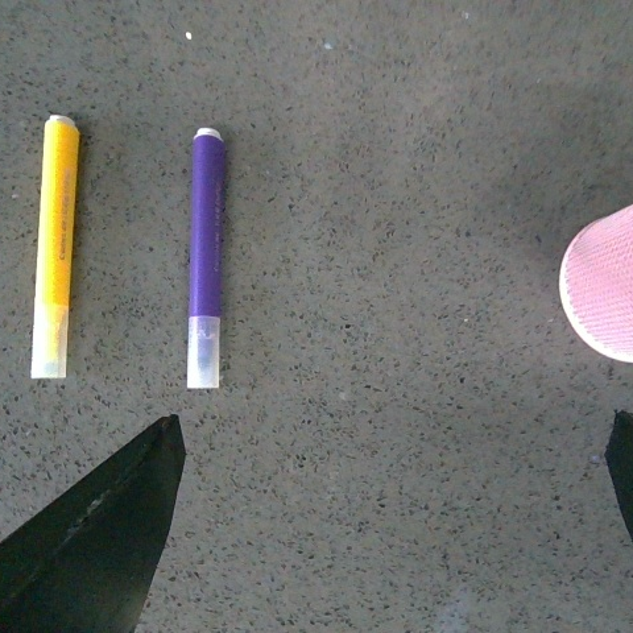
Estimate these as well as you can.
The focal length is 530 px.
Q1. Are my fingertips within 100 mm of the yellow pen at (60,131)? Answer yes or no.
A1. No

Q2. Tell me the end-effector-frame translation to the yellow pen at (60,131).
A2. Left by 149 mm; up by 23 mm; forward by 197 mm

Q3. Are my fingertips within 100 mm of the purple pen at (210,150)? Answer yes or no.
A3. No

